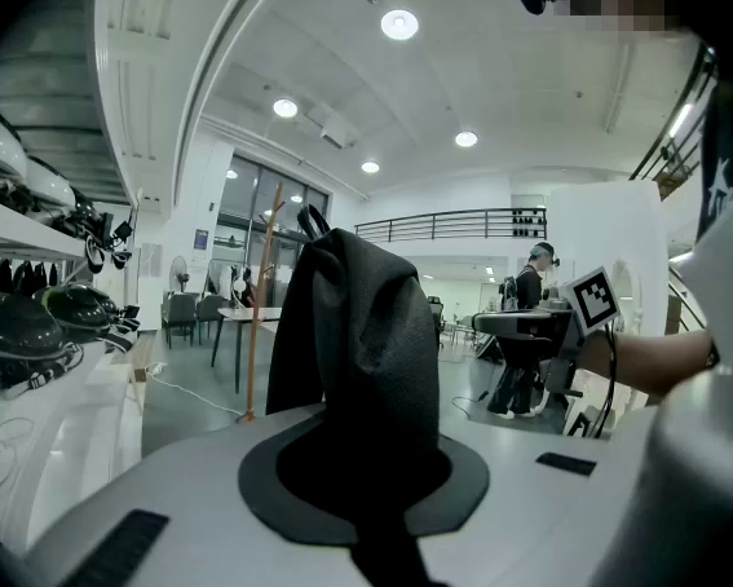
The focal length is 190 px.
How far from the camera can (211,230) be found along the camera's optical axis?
12.445ft

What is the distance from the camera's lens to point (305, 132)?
4.453 meters

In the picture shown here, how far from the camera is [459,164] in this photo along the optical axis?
16.506 ft

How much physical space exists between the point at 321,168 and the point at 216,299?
5241 mm

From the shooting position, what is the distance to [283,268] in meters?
5.792

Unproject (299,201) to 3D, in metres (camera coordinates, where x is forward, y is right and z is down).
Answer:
(6.050, -2.233, -3.152)

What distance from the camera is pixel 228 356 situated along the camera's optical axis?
2374 millimetres

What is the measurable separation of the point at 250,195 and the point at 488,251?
669.3 centimetres

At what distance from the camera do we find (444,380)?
8.185 ft

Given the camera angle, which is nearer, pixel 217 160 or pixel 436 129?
pixel 217 160

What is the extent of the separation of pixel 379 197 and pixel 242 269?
17.649 ft

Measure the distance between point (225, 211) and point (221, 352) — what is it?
12.597 feet

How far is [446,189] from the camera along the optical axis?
5.452m

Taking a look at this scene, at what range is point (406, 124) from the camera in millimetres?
4290

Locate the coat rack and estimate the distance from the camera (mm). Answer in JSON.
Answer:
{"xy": [256, 307], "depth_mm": 1077}

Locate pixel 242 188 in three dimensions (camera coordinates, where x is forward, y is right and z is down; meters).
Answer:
(4.501, -3.407, -2.994)

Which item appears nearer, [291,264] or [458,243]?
[458,243]

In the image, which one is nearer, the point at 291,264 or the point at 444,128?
the point at 444,128
